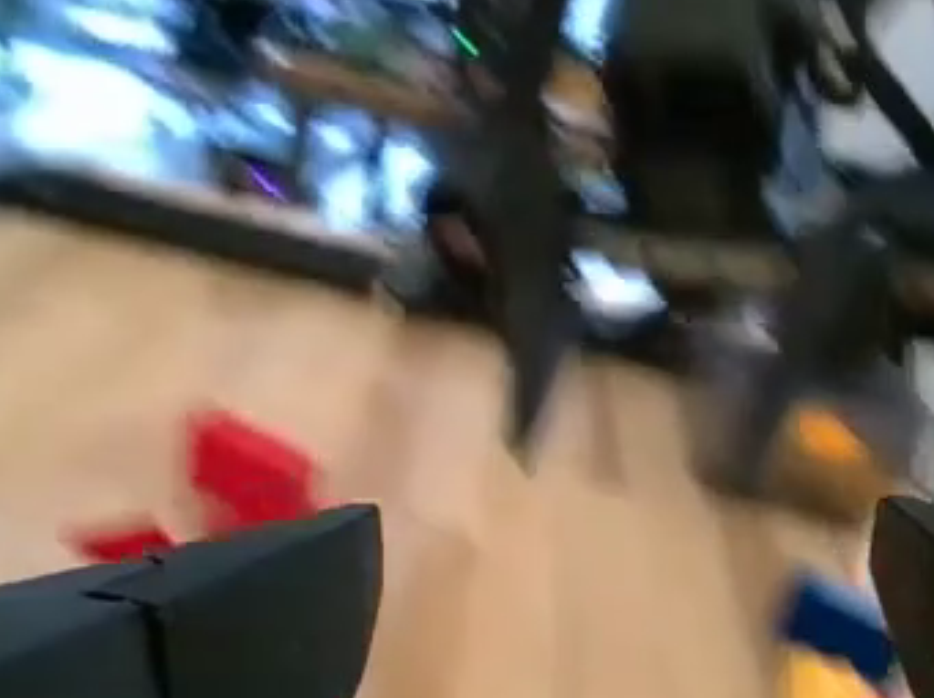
Question: To bring the blue block @ (831,622) horizontally closer to the red block @ (253,474), is moving it rightward in the image the wrong way?
Answer: yes

Question: If a perception system reported the blue block @ (831,622)'s side relative to the gripper in the camera view with left and right swapped by a bug, which side would it report, left or right?
Answer: left

Question: Sliding the camera sideways to get the red block @ (253,474) out of the shot quickest, which way should it move, left or right?
Answer: right

